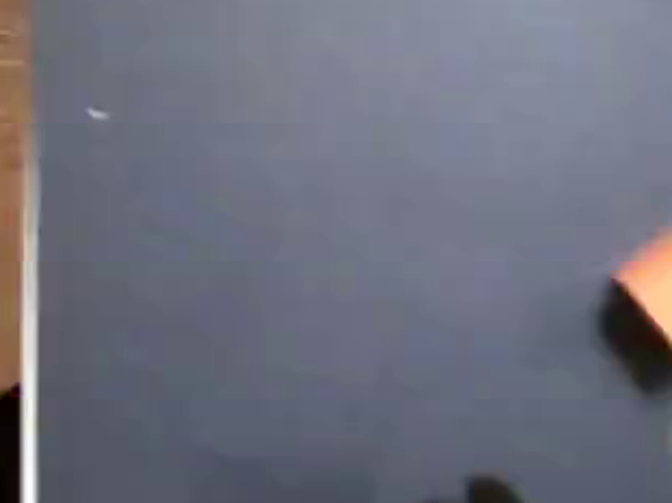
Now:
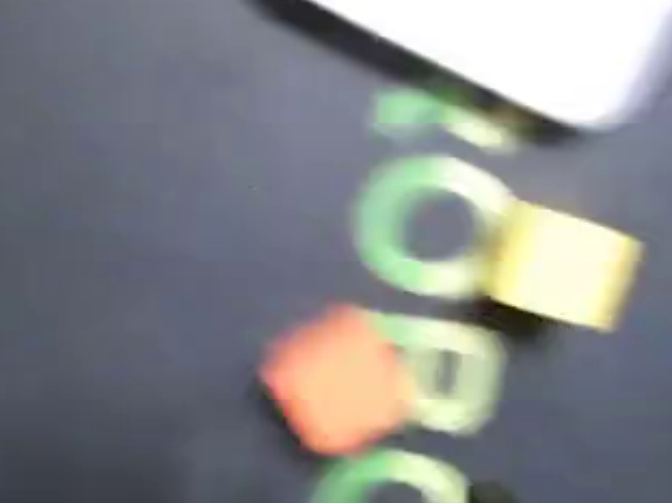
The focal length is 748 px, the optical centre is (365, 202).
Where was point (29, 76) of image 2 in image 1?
[344, 29]
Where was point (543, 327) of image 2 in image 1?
out of view
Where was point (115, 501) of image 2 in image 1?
[464, 448]
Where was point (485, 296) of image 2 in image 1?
out of view
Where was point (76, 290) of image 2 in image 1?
[406, 235]
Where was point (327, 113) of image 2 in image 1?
[644, 20]
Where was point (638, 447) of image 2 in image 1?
out of view
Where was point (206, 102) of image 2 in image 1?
[517, 28]
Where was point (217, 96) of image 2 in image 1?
[527, 20]
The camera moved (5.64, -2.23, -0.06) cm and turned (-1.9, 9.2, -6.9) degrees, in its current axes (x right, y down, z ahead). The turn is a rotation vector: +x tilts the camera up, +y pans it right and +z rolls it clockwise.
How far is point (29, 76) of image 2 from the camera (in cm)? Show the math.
Match in image 1: (344, 29)
Lens distortion: small
With the camera's turn undone = (344, 29) rotated by (1.9, -9.2, 6.9) degrees = (245, -9)
Disparity in x = 245 - 29 = 216 px
Pixels from centre = 245 - 365 = -120 px
Depth = (focal length · move right - pixels from centre · move ahead) / disparity = (748 · 5.64 - (-120) · (-0.06)) / 216 = (4218.72 - 7.2) / 216 = 4211.52 / 216 = 19.5 cm
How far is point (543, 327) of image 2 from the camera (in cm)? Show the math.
Match in image 1: out of view, so can't triangulate
Depth ≈ 21.6 cm
